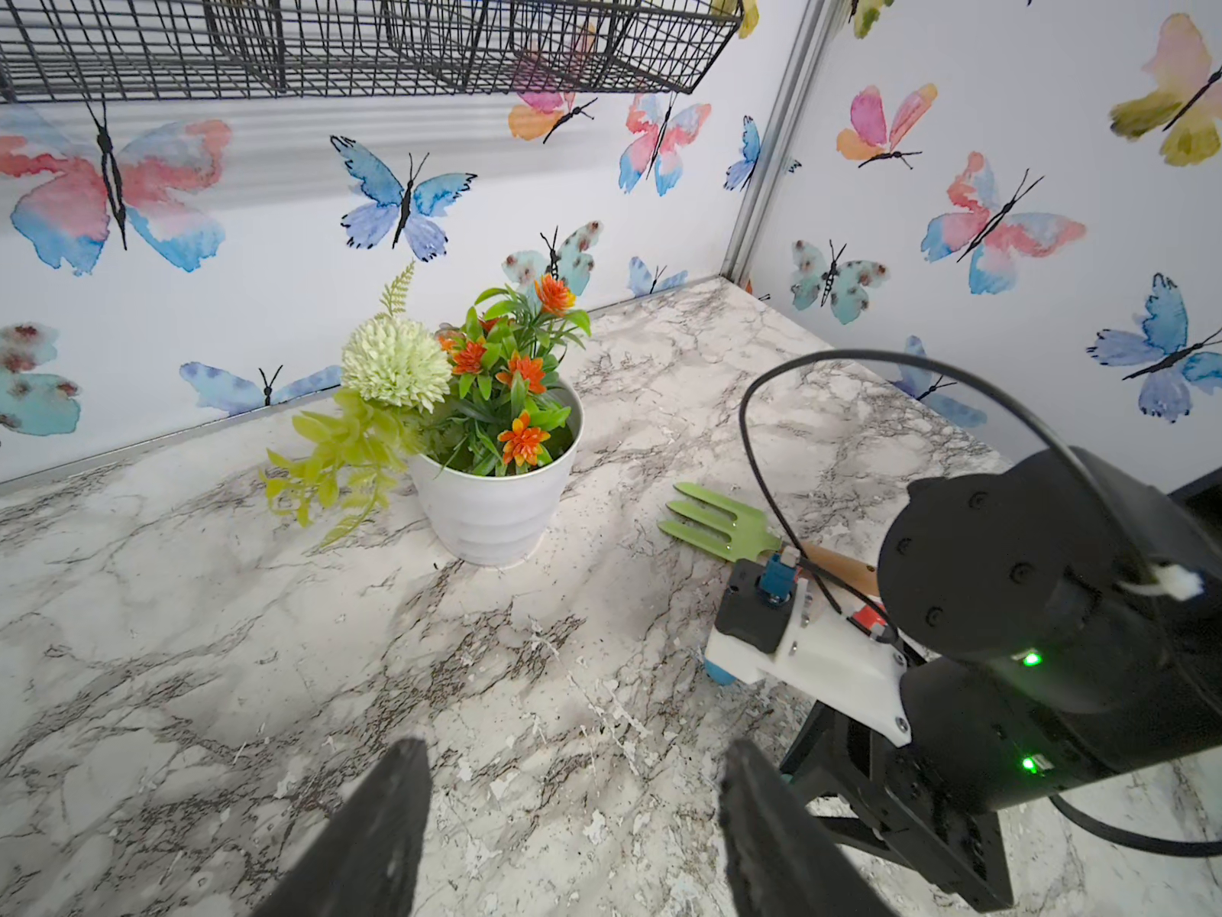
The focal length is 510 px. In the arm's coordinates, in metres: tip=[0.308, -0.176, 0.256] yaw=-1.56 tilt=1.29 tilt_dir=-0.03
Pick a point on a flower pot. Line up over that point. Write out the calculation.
Flower pot: at (487, 513)
Where the gripper would land: below the picture
Error right in the picture ≈ -0.032 m
Error up in the picture ≈ 0.196 m
Picture right, in the arm's axes = (cos(yaw), sin(yaw)) = (cos(-1.56), sin(-1.56)) = (0.011, -1.000)
Picture up, in the arm's axes = (-sin(yaw), cos(yaw)) = (1.000, 0.011)
Move = error right × picture right + error up × picture up = -0.032 × (0.011, -1.000) + 0.196 × (1.000, 0.011) = (0.196, 0.034) m
Target = tip + move = (0.308, -0.176) + (0.196, 0.034) = (0.504, -0.142) m
Distance to move = √(0.196² + 0.034²) = 0.199 m
Lined up already (within 0.02 m)? 0.199 ≥ 0.02, so no
